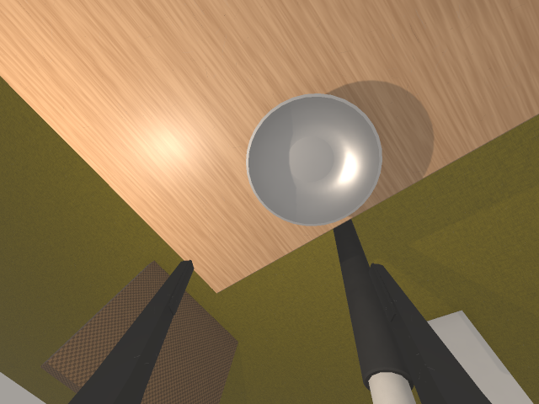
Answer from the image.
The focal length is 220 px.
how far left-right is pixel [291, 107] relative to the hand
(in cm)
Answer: Right: 1.2 cm.
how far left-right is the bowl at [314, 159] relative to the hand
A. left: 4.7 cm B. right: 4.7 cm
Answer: B.
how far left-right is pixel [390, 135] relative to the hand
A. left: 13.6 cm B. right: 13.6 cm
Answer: B.
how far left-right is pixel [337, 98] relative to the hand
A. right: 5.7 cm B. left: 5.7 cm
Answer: A.
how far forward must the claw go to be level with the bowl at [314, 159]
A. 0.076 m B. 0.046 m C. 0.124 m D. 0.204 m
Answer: D.
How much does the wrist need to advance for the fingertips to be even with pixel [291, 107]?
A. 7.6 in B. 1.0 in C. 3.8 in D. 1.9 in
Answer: A.
